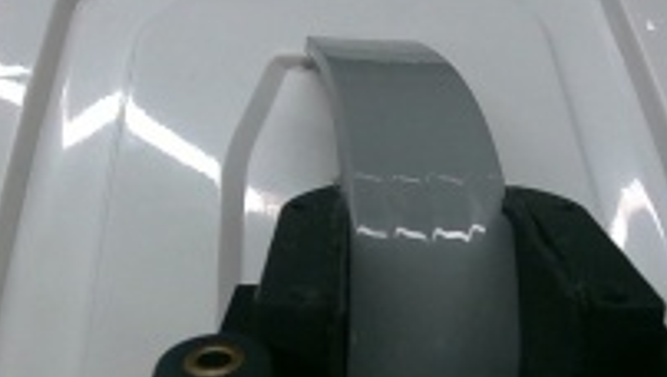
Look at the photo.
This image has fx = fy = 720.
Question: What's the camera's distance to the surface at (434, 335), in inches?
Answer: 3

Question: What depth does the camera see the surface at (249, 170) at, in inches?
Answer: 6

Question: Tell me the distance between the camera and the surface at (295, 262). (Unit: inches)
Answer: 3

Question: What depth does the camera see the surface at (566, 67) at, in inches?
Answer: 7

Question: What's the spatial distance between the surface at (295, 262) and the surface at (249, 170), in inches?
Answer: 3

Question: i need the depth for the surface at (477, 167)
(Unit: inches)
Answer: 4

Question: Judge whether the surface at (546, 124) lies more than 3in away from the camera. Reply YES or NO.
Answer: YES

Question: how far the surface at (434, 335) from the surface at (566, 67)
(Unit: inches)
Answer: 5

